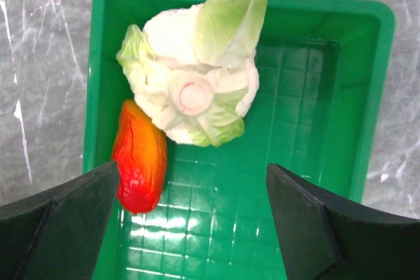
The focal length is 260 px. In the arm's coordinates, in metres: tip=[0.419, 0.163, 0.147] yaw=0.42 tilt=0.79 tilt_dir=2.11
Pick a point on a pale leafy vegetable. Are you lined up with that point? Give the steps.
Pale leafy vegetable: pixel (194, 95)
Where the gripper would land, going straight down: (208, 148)
Gap right in the picture ≈ -0.005 m
Gap up in the picture ≈ 0.045 m
Picture right, in the arm's axes = (cos(yaw), sin(yaw)) = (cos(0.42), sin(0.42)) = (0.913, 0.408)
Picture up, in the arm's axes = (-sin(yaw), cos(yaw)) = (-0.408, 0.913)
Move = gap right × picture right + gap up × picture up = -0.005 × (0.913, 0.408) + 0.045 × (-0.408, 0.913) = (-0.023, 0.039) m
New position = tip + move = (0.419, 0.163) + (-0.023, 0.039) = (0.396, 0.202) m
Distance to move = √((-0.023)² + 0.039²) = 0.045 m
Lined up (within 0.02 m)? 0.045 ≥ 0.02, so no
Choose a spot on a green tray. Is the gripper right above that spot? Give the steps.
Green tray: pixel (308, 113)
Where the gripper would land, going straight down: (208, 148)
Gap right in the picture ≈ 0.101 m
Gap up in the picture ≈ 0.033 m
Picture right, in the arm's axes = (cos(yaw), sin(yaw)) = (cos(0.42), sin(0.42)) = (0.913, 0.408)
Picture up, in the arm's axes = (-sin(yaw), cos(yaw)) = (-0.408, 0.913)
Move = gap right × picture right + gap up × picture up = 0.101 × (0.913, 0.408) + 0.033 × (-0.408, 0.913) = (0.079, 0.071) m
New position = tip + move = (0.419, 0.163) + (0.079, 0.071) = (0.498, 0.234) m
Distance to move = √(0.079² + 0.071²) = 0.106 m
Lined up (within 0.02 m)? 0.106 ≥ 0.02, so no
